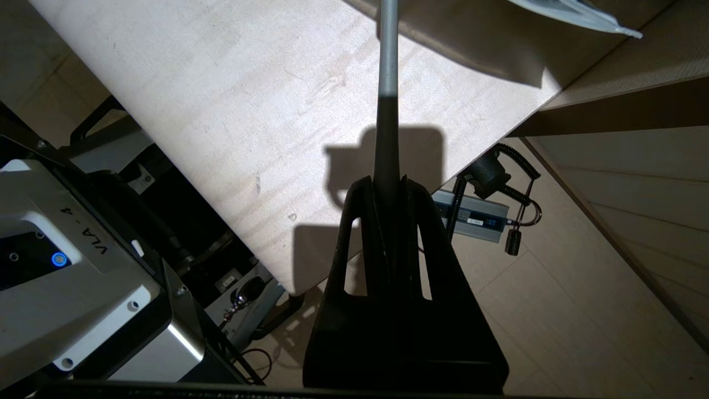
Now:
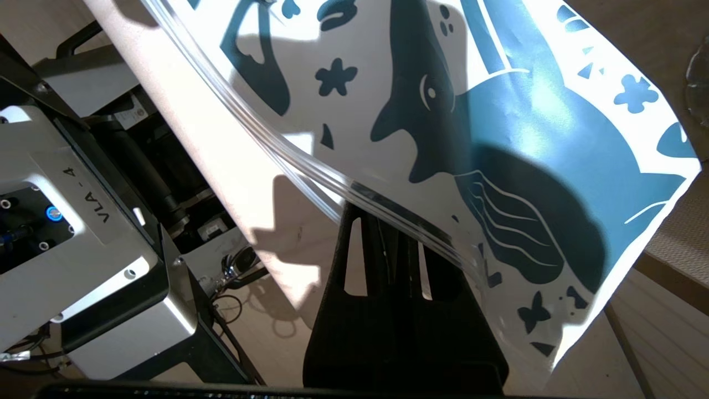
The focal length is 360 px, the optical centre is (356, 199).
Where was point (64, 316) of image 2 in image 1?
[73, 362]
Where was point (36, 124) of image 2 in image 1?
[35, 173]
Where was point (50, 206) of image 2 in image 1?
[54, 251]
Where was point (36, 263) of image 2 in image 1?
[29, 287]
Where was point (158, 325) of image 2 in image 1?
[165, 359]
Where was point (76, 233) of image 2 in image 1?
[73, 262]
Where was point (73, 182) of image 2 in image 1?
[71, 219]
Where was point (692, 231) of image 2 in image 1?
[634, 72]
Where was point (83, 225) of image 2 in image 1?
[80, 256]
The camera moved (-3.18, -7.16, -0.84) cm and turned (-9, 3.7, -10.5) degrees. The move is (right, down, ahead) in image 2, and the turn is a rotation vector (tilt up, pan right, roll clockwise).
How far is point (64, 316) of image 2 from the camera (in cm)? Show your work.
Same point in image 1: (73, 362)
Lens distortion: small
Corrected for the turn = (73, 362) rotated by (9, -3.7, 10.5) degrees = (27, 250)
Disparity in y = 250 - 316 = -66 px
Pixels from centre = 250 - 199 = 51 px
Depth = (focal length × move down - pixels from centre × move ahead) / disparity = (360 × (-7.16) - 51 × (-0.84)) / (-66) = (-2577.6 - (-42.84)) / (-66) = -2534.76 / (-66) = 38.4 cm
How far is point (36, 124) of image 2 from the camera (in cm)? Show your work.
Same point in image 1: (35, 173)
Lens distortion: small
Corrected for the turn = (35, 173) rotated by (9, -3.7, 10.5) degrees = (-6, 44)
Disparity in y = 44 - 124 = -80 px
Pixels from centre = 44 - 199 = -155 px
Depth = (focal length × move down - pixels from centre × move ahead) / disparity = (360 × (-7.16) - (-155) × (-0.84)) / (-80) = (-2577.6 - 130.2) / (-80) = -2707.8 / (-80) = 33.8 cm
